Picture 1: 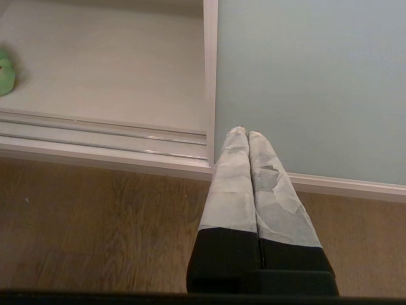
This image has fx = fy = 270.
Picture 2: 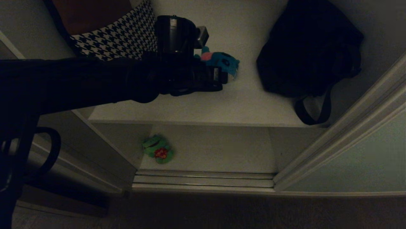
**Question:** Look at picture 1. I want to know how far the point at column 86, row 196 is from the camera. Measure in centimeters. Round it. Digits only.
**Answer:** 74

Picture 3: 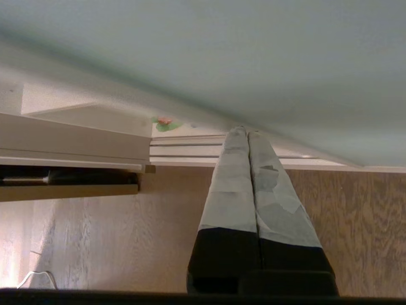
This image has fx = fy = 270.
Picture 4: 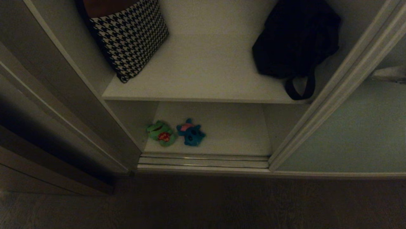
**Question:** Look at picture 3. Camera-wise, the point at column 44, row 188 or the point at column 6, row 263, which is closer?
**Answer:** point at column 44, row 188

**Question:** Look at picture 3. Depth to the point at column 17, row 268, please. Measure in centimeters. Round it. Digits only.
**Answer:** 188

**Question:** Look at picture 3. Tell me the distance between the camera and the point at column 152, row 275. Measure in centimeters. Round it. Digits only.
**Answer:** 114

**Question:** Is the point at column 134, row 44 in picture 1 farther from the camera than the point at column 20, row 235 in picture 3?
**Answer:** no

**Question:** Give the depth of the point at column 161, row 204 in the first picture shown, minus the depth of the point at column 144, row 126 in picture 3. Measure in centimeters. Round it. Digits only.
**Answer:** -33

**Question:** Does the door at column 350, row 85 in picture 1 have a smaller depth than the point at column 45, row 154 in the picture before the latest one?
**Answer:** yes

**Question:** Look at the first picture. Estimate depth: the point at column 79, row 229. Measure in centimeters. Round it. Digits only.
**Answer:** 70

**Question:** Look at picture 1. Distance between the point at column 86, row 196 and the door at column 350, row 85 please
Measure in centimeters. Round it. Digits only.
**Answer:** 66

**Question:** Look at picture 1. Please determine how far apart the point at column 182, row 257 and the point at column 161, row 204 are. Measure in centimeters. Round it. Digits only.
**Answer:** 14

